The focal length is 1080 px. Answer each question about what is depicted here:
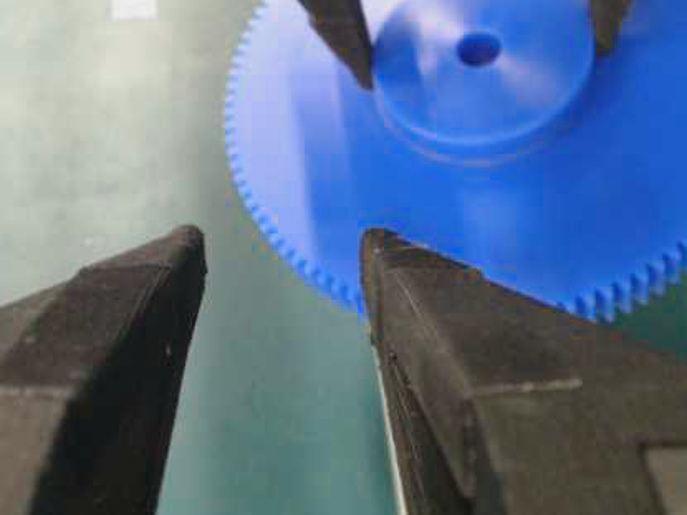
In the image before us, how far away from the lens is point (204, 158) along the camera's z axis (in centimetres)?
40.3

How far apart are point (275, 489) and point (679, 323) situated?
14.1 cm

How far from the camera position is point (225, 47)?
0.429 m

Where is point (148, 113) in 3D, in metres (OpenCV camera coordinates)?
(-0.076, -0.056, 0.416)

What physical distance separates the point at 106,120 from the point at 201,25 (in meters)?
0.057

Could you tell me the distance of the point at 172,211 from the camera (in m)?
0.393

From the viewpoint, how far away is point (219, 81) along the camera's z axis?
0.421 meters

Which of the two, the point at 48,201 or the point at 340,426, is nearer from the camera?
the point at 340,426

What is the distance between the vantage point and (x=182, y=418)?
1.162ft

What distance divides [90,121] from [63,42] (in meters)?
0.045

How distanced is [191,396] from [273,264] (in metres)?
0.055

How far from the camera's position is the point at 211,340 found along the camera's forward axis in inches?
14.43

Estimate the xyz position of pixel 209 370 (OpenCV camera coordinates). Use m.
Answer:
(-0.045, 0.038, 0.361)

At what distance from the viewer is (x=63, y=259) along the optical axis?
38.7cm

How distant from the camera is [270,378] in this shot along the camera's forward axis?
35.8cm

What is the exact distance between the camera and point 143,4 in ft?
1.457

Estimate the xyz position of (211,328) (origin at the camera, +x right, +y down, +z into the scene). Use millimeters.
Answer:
(-45, 24, 369)

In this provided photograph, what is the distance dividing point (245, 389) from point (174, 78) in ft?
0.450

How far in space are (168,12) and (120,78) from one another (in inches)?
1.47
